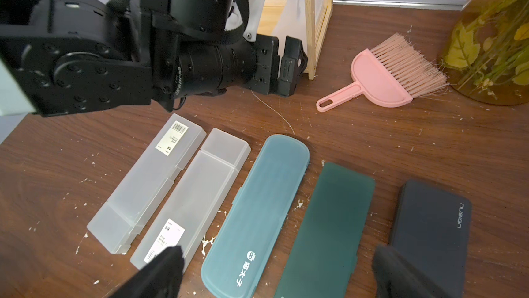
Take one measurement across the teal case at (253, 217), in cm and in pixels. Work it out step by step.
True size: about 7.6 cm
Endpoints: (231, 207), (279, 230)
Size in the image = sqrt((279 - 231)^2 + (230 - 207)^2) = 53 px
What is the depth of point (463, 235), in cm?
22.7
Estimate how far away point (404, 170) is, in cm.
29.1
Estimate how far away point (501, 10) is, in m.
0.239
